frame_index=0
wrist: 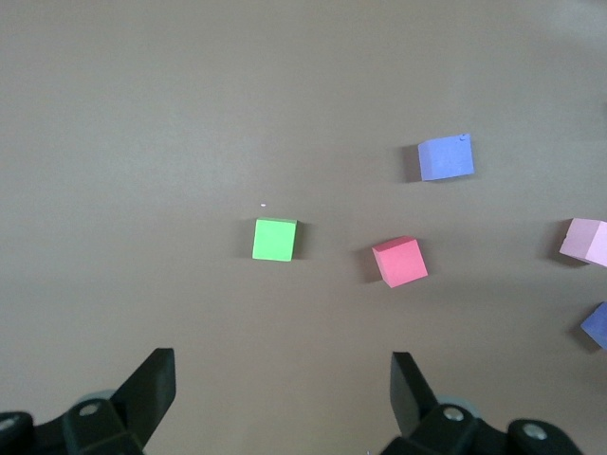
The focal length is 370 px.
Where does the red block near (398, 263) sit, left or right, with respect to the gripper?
right

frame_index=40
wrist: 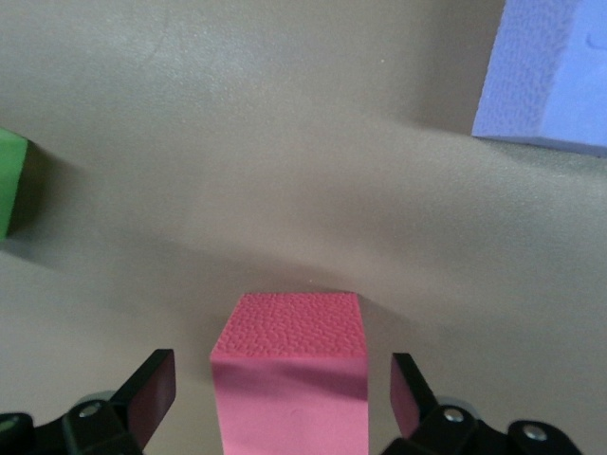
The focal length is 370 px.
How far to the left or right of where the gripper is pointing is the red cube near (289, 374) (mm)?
4 right

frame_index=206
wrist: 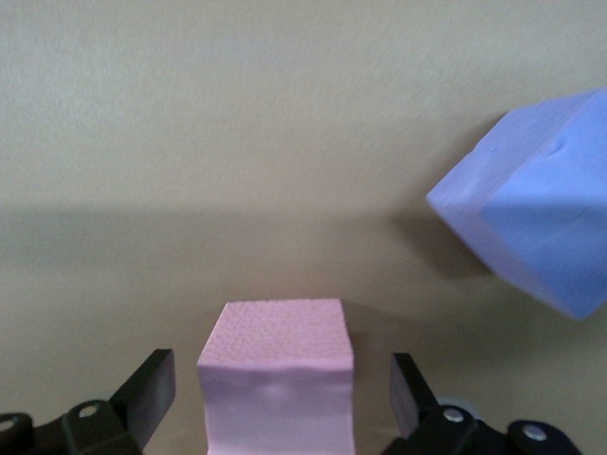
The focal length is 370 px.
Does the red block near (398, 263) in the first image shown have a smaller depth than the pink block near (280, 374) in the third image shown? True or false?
False

